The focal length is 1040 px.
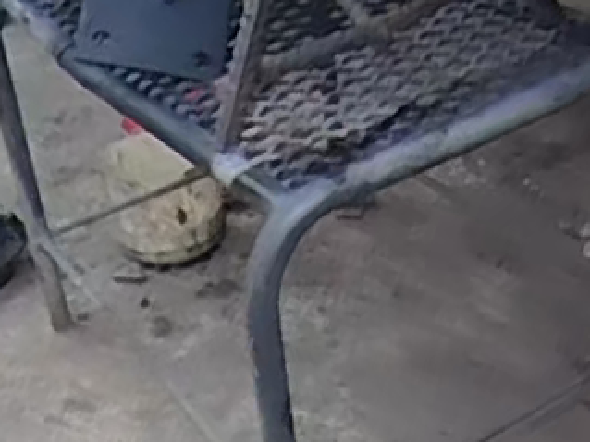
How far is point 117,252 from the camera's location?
4.694 feet

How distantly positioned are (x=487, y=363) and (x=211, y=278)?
0.39m

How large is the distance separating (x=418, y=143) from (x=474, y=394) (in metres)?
0.55

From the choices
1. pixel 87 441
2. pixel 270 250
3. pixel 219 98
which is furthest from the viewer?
pixel 87 441

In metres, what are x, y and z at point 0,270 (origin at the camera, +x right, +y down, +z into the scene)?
(-0.393, 0.068, 1.432)

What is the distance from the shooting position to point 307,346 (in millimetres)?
1280

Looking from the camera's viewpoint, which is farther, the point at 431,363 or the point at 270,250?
the point at 431,363

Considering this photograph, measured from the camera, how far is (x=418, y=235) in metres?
1.39

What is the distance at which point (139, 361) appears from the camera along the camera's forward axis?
127.4cm

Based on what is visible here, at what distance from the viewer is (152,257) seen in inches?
56.63

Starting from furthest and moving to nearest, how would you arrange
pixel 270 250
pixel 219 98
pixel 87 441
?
pixel 87 441, pixel 219 98, pixel 270 250

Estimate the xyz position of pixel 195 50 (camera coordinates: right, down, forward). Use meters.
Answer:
(-0.087, -0.149, 0.932)

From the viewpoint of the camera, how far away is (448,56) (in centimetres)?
86.8

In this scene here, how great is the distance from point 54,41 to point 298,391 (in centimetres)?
47.5

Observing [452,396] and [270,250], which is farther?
[452,396]

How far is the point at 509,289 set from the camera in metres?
1.32

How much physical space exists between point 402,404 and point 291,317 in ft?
0.67

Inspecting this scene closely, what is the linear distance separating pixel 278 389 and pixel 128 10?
37.0 centimetres

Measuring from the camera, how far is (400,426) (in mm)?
1167

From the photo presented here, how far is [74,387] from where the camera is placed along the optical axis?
1.26m

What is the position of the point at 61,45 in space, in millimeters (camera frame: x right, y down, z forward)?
(-226, -171, 1045)

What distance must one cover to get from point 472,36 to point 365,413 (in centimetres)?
48.0
